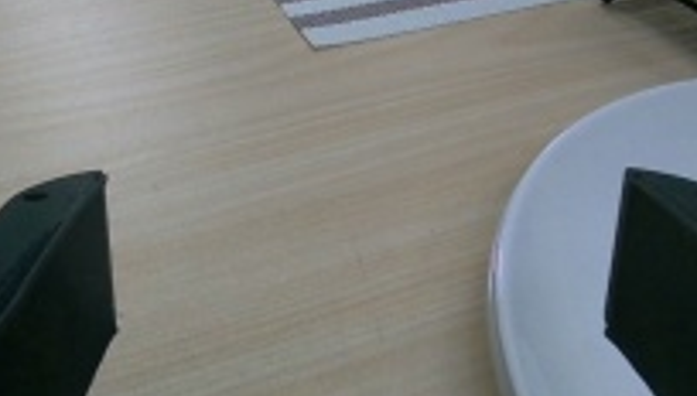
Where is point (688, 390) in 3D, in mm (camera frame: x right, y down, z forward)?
(38, 22, 87)

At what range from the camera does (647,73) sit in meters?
0.269

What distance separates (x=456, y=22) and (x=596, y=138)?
106 millimetres

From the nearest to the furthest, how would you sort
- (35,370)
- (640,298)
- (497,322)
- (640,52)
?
1. (35,370)
2. (640,298)
3. (497,322)
4. (640,52)

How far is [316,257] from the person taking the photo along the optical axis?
19.6 cm

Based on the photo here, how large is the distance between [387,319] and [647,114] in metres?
0.096

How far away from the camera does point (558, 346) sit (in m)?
0.163

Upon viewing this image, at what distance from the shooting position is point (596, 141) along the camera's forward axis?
20.2cm

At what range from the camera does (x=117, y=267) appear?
19.0cm

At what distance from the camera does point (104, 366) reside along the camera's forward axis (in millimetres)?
168

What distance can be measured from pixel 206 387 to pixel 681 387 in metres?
0.107

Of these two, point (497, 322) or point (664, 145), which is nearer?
point (497, 322)

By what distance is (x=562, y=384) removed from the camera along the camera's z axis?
156mm

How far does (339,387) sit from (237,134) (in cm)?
9.6

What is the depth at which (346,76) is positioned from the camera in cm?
26.0

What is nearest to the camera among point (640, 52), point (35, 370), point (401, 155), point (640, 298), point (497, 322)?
point (35, 370)

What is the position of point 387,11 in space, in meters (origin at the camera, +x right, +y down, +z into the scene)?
(0.015, -0.075, 0.295)

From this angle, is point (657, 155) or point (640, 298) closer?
point (640, 298)

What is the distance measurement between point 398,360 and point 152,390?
0.056 meters

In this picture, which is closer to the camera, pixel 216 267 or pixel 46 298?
pixel 46 298

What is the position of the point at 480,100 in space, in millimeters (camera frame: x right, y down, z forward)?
(44, -33, 253)

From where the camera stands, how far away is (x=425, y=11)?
0.973ft

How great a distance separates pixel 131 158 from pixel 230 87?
48 millimetres
